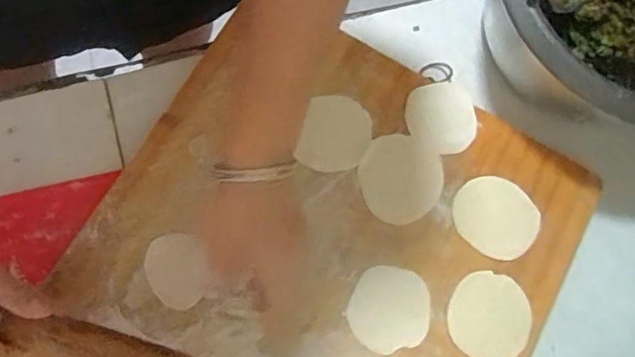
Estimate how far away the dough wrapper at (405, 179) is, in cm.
47.8
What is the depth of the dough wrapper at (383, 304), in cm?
44.9
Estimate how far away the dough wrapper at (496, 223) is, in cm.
47.1
